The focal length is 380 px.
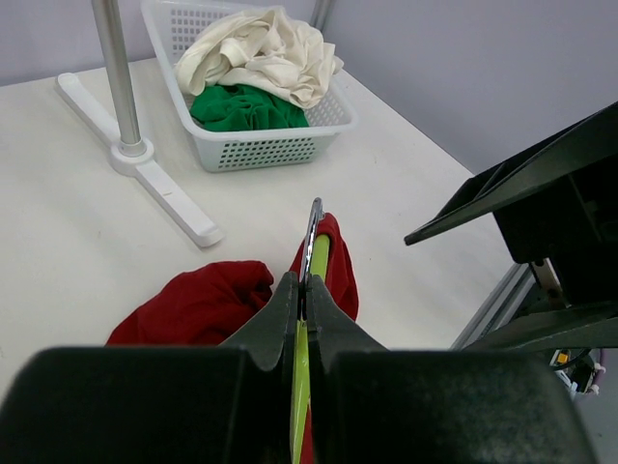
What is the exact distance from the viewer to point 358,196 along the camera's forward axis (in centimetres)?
62.5

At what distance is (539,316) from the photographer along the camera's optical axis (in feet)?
0.66

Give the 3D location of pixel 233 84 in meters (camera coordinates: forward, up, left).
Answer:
(0.586, 0.236, 0.121)

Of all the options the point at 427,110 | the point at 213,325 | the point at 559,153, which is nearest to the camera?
the point at 559,153

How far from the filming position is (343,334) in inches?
3.39

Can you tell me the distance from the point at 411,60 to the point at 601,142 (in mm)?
744

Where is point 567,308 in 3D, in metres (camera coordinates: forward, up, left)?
(0.201, -0.039, -0.138)

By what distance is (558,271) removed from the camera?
0.718 feet

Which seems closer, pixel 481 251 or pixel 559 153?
pixel 559 153

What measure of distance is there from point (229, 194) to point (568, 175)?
1.462 ft

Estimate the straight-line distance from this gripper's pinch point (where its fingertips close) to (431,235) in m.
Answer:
0.08

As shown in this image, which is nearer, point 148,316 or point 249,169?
point 148,316

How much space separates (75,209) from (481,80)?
29.27 inches

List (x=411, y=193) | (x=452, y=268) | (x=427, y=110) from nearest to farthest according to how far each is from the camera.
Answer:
(x=452, y=268), (x=411, y=193), (x=427, y=110)

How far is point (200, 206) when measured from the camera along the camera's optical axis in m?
0.52

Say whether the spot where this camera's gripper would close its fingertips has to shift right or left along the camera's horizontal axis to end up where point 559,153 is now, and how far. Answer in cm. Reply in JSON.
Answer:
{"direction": "right", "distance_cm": 11.8}

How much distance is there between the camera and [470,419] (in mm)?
30

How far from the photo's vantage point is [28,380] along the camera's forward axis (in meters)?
0.03

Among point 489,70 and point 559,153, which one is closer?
point 559,153

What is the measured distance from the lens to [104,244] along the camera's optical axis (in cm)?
45.1

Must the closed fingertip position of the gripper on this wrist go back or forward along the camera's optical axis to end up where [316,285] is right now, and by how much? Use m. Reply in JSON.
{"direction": "back", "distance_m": 0.022}

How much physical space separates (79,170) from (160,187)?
113 millimetres

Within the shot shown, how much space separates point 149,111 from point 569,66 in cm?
71.1

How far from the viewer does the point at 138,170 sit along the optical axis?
19.90 inches

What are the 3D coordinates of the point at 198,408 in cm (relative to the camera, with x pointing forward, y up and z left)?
(3.1, -1.4, 0.9)

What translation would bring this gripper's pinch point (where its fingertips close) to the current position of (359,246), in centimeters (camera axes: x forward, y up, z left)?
(41.2, 0.4, -7.5)

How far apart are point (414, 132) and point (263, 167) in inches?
14.38
